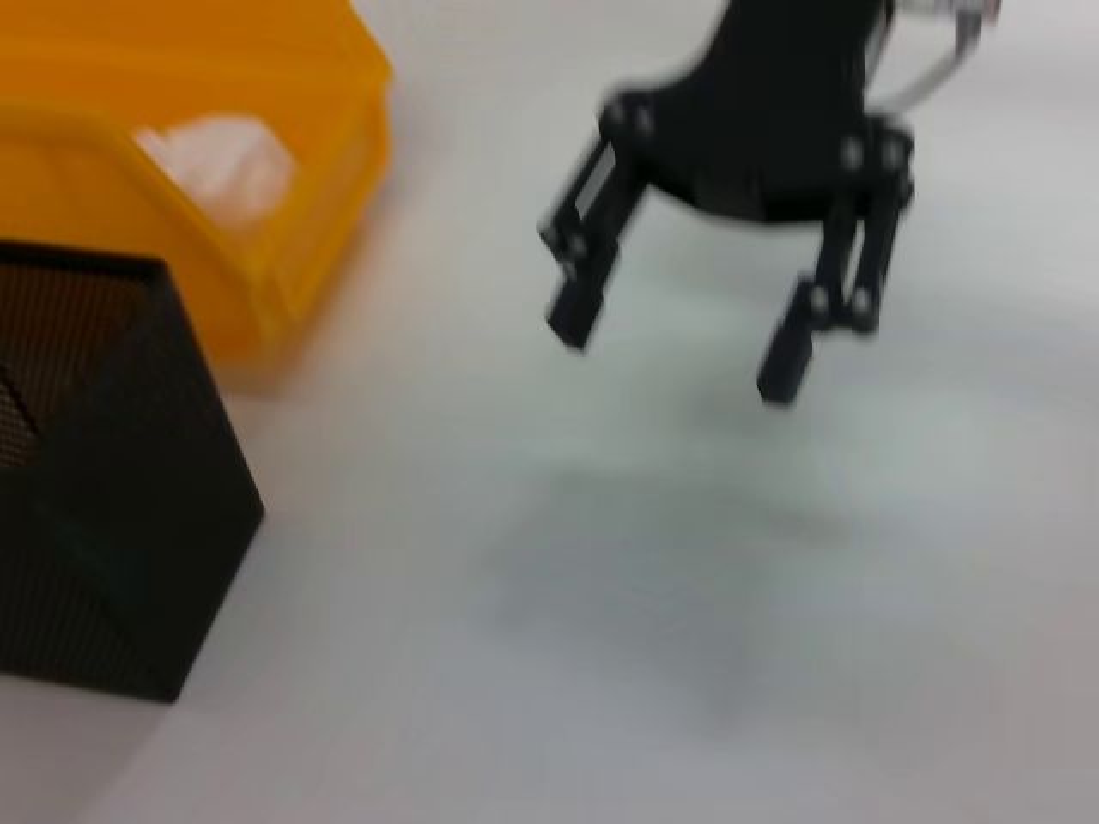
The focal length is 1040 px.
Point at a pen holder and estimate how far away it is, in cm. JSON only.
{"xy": [103, 500], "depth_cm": 25.2}
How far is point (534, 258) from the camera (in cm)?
43.7
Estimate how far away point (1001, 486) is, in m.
0.349
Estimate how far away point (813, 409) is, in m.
0.374
